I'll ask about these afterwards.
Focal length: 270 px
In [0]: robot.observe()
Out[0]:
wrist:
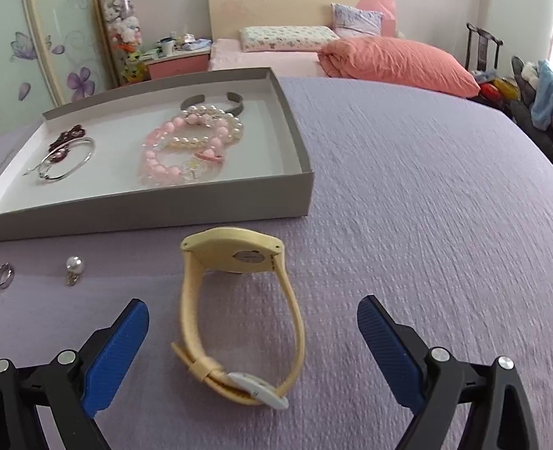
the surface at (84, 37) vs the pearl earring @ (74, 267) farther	The surface at (84, 37)
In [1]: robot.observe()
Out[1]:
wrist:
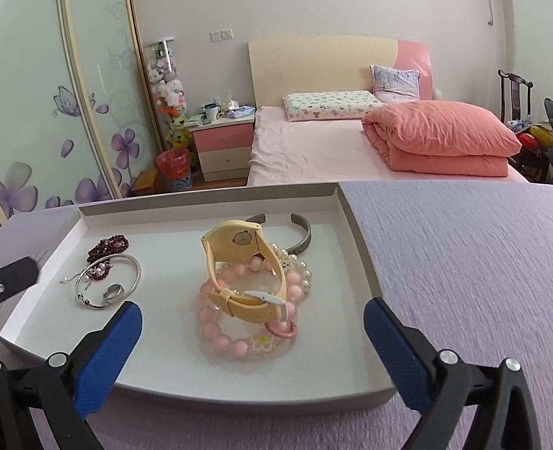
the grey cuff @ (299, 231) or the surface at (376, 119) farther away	The surface at (376, 119)
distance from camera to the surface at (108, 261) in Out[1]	237 mm
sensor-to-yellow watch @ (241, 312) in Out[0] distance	127 mm
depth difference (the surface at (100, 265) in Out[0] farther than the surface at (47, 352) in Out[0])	42 mm
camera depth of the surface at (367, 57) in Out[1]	1681 mm
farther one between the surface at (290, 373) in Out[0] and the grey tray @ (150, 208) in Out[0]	The grey tray @ (150, 208) in Out[0]
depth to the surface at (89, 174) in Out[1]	1220 mm
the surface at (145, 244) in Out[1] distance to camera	259 mm
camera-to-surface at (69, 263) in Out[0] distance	127 mm
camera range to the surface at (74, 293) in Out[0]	125 mm
